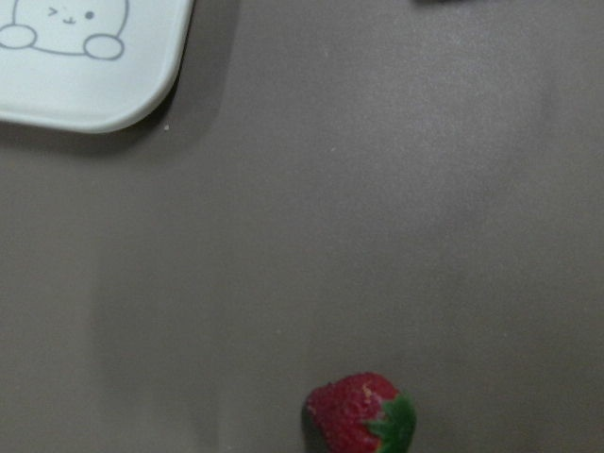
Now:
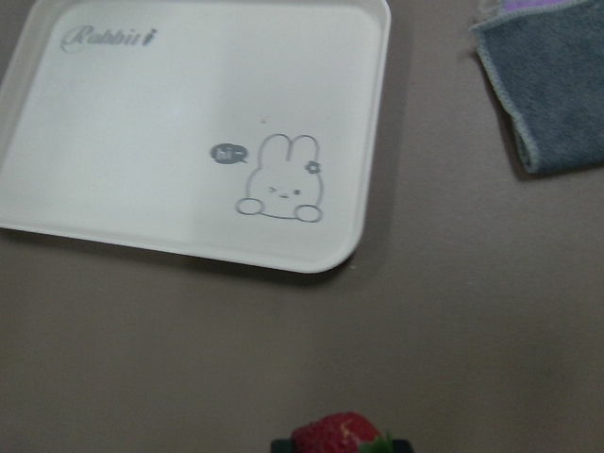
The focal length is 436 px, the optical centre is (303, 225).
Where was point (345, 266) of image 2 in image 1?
[156, 126]
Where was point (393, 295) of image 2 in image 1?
[221, 169]
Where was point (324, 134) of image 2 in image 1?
out of view
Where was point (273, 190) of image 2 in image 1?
[53, 12]
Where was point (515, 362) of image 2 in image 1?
[388, 262]
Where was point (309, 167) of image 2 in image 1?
out of view
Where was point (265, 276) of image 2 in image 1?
[34, 142]
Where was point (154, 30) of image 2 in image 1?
out of view
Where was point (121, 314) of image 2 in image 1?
out of view
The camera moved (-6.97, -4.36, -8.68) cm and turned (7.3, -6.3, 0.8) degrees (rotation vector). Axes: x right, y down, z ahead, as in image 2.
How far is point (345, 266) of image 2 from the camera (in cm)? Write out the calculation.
In image 1: (156, 126)
Lens distortion: small
Corrected for the turn = (156, 126) rotated by (-7.3, 6.3, -0.8) degrees = (209, 187)
Disparity in x = 209 - 345 = -136 px
Pixels from centre = 209 - 303 = -94 px
Depth = (focal length * move right - pixels from centre * move ahead) / disparity = (436 * (-6.97) - (-94) * (-8.68)) / (-136) = (-3038.92 - 815.92) / (-136) = -3854.84 / (-136) = 28.3 cm
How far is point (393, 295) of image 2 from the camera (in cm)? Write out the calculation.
In image 1: (221, 169)
Lens distortion: small
Corrected for the turn = (221, 169) rotated by (-7.3, 6.3, -0.8) degrees = (270, 226)
Disparity in x = 270 - 393 = -123 px
Pixels from centre = 270 - 303 = -33 px
Depth = (focal length * move right - pixels from centre * move ahead) / disparity = (436 * (-6.97) - (-33) * (-8.68)) / (-123) = (-3038.92 - 286.44) / (-123) = -3325.36 / (-123) = 27.0 cm
